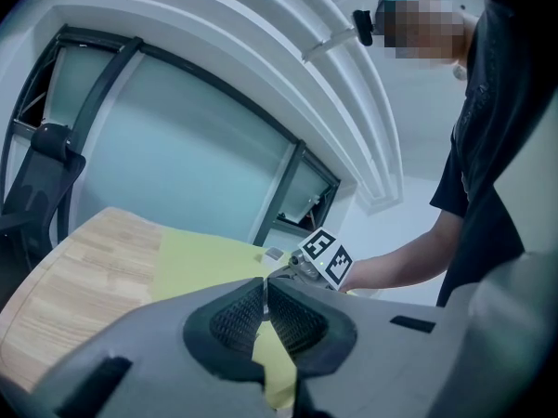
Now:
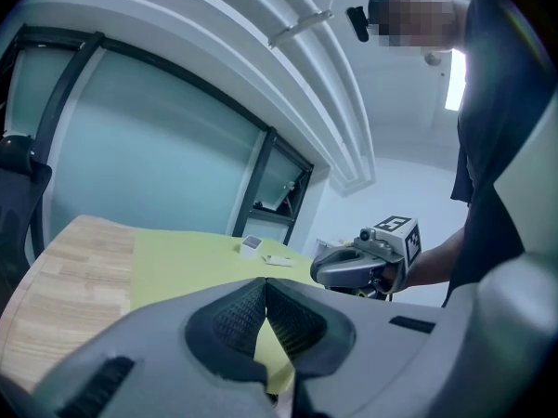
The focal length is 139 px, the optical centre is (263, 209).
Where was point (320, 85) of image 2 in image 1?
[351, 101]
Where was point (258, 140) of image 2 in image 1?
[287, 152]
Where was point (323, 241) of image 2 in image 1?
hidden
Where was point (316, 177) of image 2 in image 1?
[342, 193]
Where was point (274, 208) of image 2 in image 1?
[296, 221]
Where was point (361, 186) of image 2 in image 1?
[388, 204]
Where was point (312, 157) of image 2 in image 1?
[339, 172]
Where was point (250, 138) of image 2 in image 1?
[279, 150]
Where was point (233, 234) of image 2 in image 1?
[254, 243]
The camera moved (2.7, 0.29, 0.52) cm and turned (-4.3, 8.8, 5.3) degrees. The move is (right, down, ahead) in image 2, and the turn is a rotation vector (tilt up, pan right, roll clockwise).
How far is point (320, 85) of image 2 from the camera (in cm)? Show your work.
Match in image 1: (351, 101)
Lens distortion: too large to triangulate
Estimated depth ~ 78.0 cm
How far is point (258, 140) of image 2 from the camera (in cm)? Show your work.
Match in image 1: (287, 152)
Lens distortion: small
Corrected for the turn = (287, 152) rotated by (4.3, -8.8, -5.3) degrees = (260, 139)
Disparity in x = 260 - 258 = 2 px, too small to triangulate
Estimated depth ~ 130.5 cm
